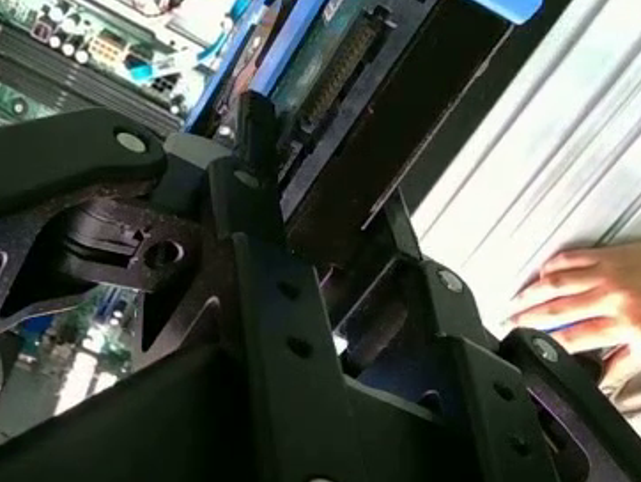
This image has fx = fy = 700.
I need to know which is nearer the camera, the spot at column 578, row 268 or the spot at column 408, row 151. The spot at column 408, row 151.
What's the distance to the spot at column 308, row 284 from the camera position? Round it. 0.10 metres.
Say which is more distant from the camera: the spot at column 372, row 419 or the spot at column 293, row 470. The spot at column 372, row 419.
Tell me the distance between the camera and the spot at column 123, row 222. Round it. 0.11 metres.
What's the 3D distance the spot at column 372, row 419 to the spot at column 408, row 151? Round it. 0.06 metres.
How far is the spot at column 599, row 394 from me, looking through this camera? Round it. 0.12 metres.
